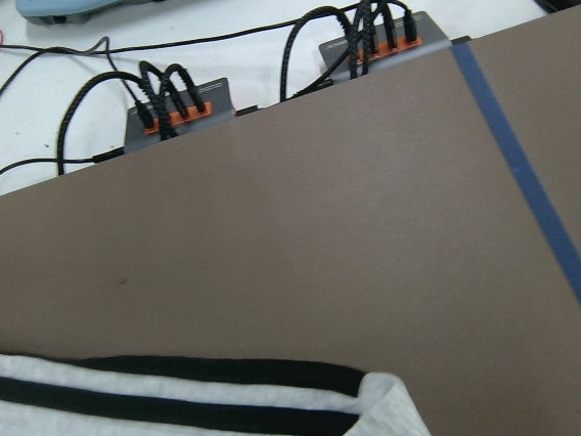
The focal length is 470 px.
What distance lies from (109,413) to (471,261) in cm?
18.7

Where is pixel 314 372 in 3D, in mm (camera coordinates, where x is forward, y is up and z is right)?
(219, -71, 11)

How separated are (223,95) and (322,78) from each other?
8.5cm

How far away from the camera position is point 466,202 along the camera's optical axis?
0.783 feet

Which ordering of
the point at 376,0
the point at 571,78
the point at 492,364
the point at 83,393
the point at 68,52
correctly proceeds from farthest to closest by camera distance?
the point at 68,52, the point at 376,0, the point at 571,78, the point at 83,393, the point at 492,364

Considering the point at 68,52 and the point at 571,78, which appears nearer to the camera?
the point at 571,78

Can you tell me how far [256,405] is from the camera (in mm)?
215

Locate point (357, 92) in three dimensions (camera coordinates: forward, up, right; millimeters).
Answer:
(276, 73, 39)

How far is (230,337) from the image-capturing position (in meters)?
0.233

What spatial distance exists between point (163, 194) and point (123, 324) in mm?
75

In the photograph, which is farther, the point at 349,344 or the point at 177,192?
the point at 177,192

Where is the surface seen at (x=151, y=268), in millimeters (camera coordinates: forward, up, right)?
(255, -28, -75)

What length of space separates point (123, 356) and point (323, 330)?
102 millimetres

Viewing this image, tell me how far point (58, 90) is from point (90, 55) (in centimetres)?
4.8

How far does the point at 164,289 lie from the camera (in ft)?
0.819

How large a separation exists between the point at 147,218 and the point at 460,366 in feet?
0.587

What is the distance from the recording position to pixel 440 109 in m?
0.262

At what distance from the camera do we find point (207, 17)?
1.521 feet

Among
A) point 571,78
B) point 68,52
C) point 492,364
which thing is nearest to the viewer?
point 492,364

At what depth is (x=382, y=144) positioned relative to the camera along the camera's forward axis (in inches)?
10.21

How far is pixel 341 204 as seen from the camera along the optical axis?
25.0 centimetres

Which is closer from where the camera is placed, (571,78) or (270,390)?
(270,390)

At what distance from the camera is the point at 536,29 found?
26.9 centimetres
